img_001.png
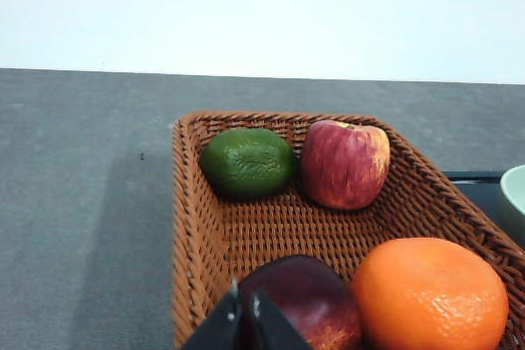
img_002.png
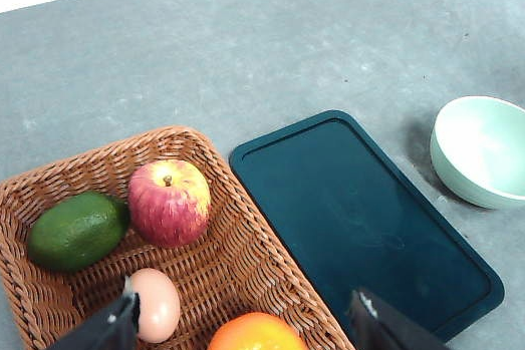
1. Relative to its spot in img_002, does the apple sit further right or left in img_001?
right
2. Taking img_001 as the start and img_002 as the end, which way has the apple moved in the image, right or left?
left
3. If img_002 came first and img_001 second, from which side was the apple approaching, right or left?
left
